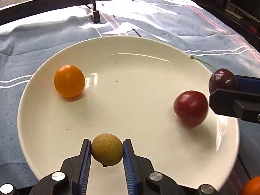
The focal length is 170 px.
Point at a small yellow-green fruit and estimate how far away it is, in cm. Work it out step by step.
Position in the image: (106, 153)
Endpoints: (107, 133), (107, 166)
Span in pixels = 166 − 133 = 33 px
Actual span ≈ 2.3 cm
Depth = focal length × actual span ÷ span in pixels = 170 × 2.3 ÷ 33 = 11.8 cm
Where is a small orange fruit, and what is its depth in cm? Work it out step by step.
Position in the image: (69, 81)
Endpoints: (66, 65), (73, 99)
Span in pixels = √((73 − 66)² + (99 − 65)²) = 35 px
Actual span ≈ 4.3 cm
Depth = focal length × actual span ÷ span in pixels = 170 × 4.3 ÷ 35 = 20.9 cm
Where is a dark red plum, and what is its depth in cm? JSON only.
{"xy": [190, 108], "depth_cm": 16.5}
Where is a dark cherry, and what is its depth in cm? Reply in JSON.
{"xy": [221, 80], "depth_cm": 10.1}
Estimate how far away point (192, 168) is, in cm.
15.1
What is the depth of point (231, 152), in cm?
13.5
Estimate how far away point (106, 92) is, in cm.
22.0
